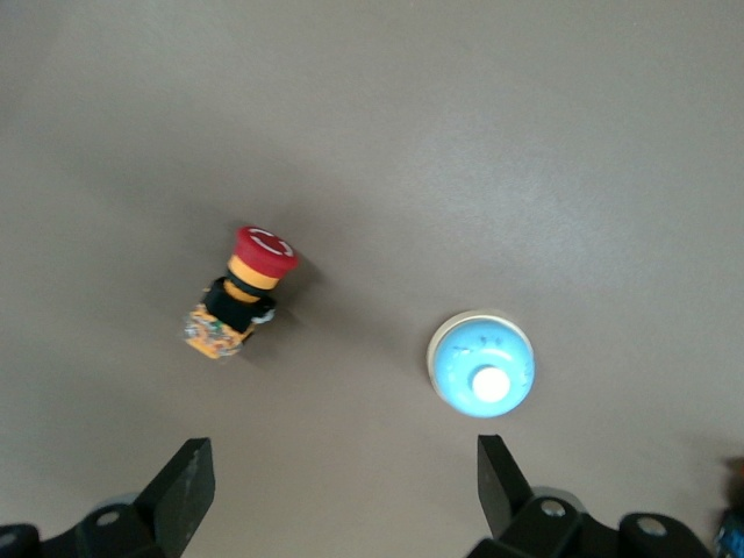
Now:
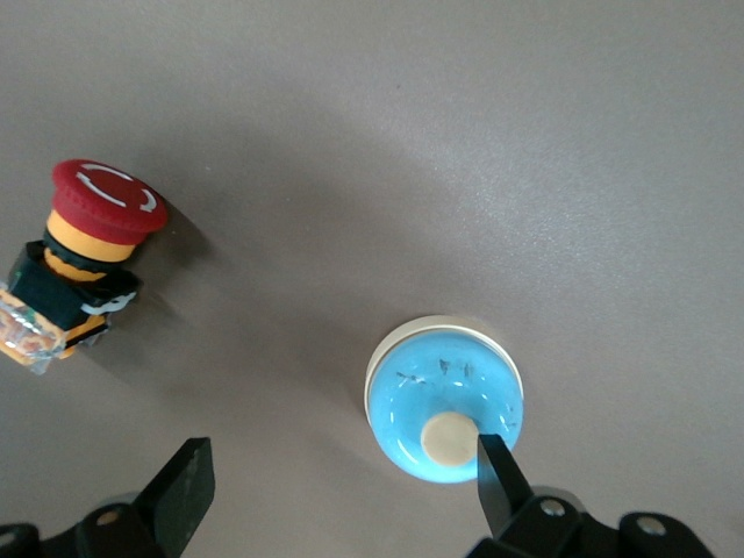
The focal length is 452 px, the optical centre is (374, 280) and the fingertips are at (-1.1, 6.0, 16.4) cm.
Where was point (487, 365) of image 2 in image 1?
[509, 338]
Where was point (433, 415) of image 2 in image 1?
[477, 371]
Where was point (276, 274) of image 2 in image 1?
[366, 292]
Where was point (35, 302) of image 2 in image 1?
[224, 316]
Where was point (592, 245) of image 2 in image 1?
[570, 258]
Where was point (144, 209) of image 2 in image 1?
[286, 255]
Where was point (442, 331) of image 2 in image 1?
[478, 320]
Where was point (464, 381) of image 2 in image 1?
[496, 349]
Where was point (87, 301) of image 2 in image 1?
[254, 314]
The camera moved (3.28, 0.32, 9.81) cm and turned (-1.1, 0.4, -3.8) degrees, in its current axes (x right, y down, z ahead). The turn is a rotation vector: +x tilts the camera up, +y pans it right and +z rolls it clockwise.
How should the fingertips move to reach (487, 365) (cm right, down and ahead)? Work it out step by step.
In image 1: (509, 338)
Lens distortion: small
Without the rotation = (509, 338) rotated by (1.1, -0.4, 3.8) degrees = (501, 338)
Disparity in y = 338 − 365 = -27 px
Pixels from centre = 338 − 280 = 58 px
Depth = (focal length × move down − pixels from centre × move ahead) / disparity = (452 × 0.32 − 58 × 9.81) / (-27) = (144.64 − 568.98) / (-27) = -424.34 / (-27) = 15.7 cm
Right of the camera = (x − centre x) × depth / focal length = (487 − 374) × 15.7 / 452 = 3.9 cm
Down from the camera = (y − centre y) × depth / focal length = (365 − 280) × 15.7 / 452 = 3.0 cm
From the fingertips = (right, down, depth) − fingertips = (3.9, 3.0, 15.7) − (-1.1, 6.0, 16.4) = (5.0, -3.0, -0.7) cm
Between the fingers? no
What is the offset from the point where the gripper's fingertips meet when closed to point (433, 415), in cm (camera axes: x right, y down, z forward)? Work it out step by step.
In image 1: (477, 371)
Lens distortion: small
Without the rotation = (477, 371) rotated by (1.1, -0.4, 3.8) degrees = (467, 368)
Disparity in y = 368 − 415 = -47 px
Pixels from centre = 368 − 280 = 88 px
Depth = (focal length × move down − pixels from centre × move ahead) / disparity = (452 × 0.32 − 88 × 9.81) / (-47) = (144.64 − 863.28) / (-47) = -718.64 / (-47) = 15.3 cm
Right of the camera = (x − centre x) × depth / focal length = (433 − 374) × 15.3 / 452 = 2.0 cm
Down from the camera = (y − centre y) × depth / focal length = (415 − 280) × 15.3 / 452 = 4.6 cm
From the fingertips = (right, down, depth) − fingertips = (2.0, 4.6, 15.3) − (-1.1, 6.0, 16.4) = (3.1, -1.4, -1.1) cm
Between the fingers? maybe
